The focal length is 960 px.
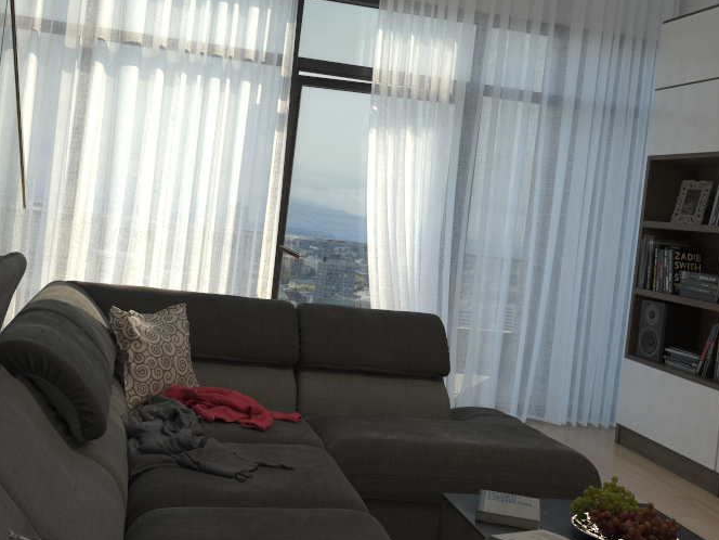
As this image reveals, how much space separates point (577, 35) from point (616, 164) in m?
0.83

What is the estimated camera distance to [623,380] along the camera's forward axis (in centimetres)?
568

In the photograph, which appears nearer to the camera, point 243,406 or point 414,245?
point 243,406

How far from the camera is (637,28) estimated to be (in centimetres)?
594

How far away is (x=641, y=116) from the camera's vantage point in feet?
19.6

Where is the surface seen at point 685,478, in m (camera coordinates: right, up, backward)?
(1.68, -1.07, -5.04)

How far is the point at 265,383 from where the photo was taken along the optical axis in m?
3.84

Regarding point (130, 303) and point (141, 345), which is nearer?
point (141, 345)

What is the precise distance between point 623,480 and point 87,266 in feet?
9.93

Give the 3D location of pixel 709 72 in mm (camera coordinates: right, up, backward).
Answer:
(1857, 1048, -5070)

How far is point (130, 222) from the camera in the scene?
533 cm

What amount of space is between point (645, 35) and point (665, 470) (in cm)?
268

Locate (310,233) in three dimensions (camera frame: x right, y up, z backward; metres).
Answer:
(-0.31, 0.23, -6.02)

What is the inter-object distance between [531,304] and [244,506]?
3.76 meters

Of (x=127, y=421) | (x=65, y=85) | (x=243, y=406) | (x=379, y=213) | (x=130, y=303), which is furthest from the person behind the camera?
(x=379, y=213)

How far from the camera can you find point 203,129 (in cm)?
547

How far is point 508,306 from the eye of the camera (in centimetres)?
593

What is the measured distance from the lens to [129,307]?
3.82 metres

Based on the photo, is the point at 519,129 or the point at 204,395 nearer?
the point at 204,395

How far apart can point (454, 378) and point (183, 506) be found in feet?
11.3

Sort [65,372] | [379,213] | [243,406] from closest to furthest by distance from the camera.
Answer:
[65,372] < [243,406] < [379,213]

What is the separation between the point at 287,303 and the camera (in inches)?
160

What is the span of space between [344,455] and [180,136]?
8.87 ft
